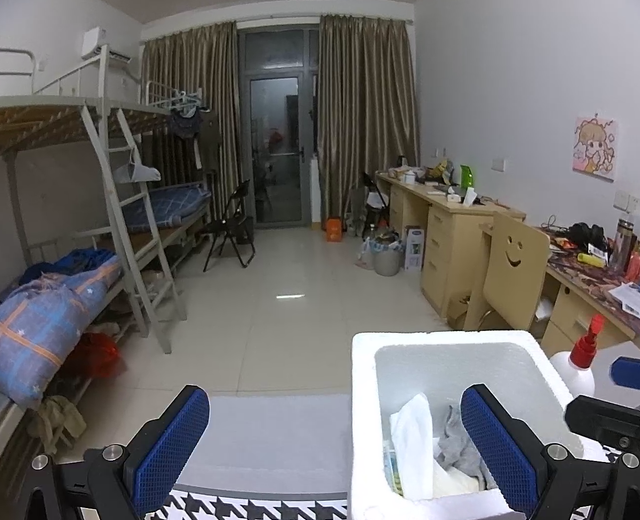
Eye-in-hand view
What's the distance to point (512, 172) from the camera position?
about 173.5cm
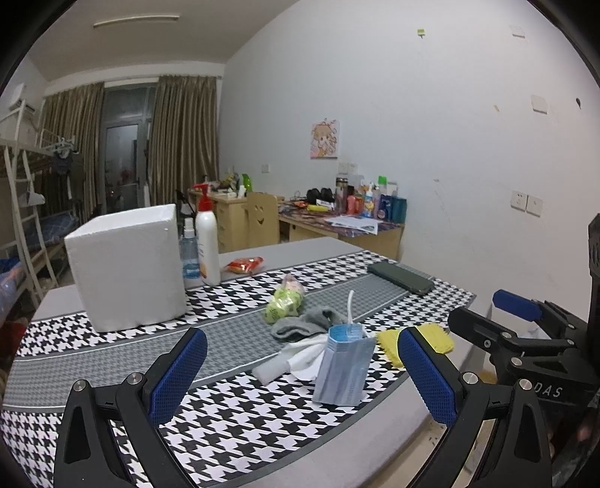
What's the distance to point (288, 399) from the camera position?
about 21.4cm
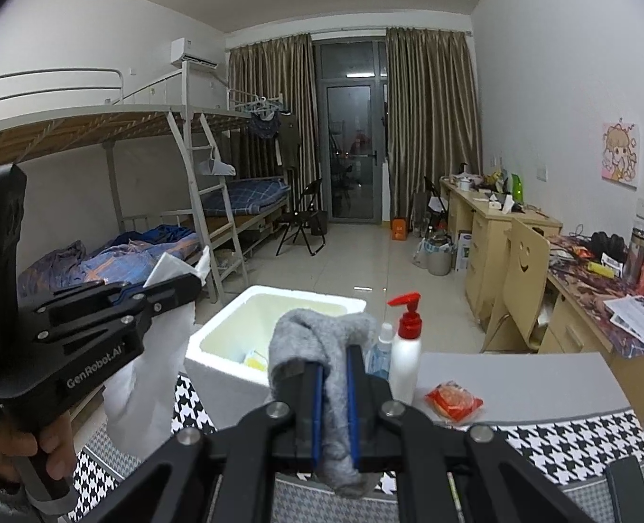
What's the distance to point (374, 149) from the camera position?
about 361.4cm
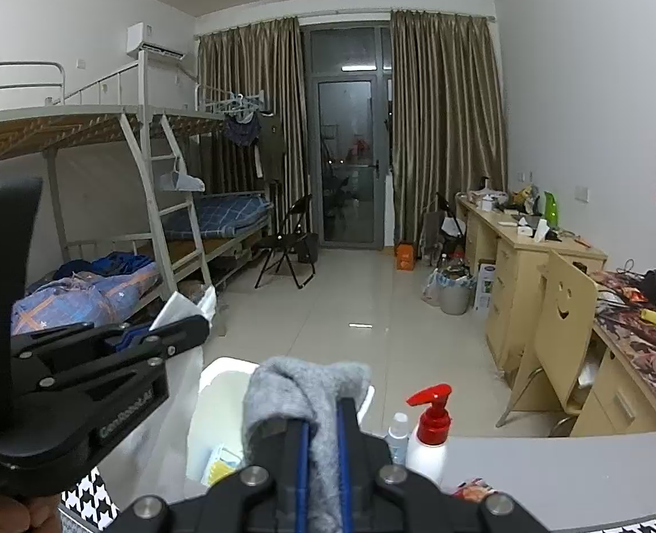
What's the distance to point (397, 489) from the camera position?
about 6.7cm
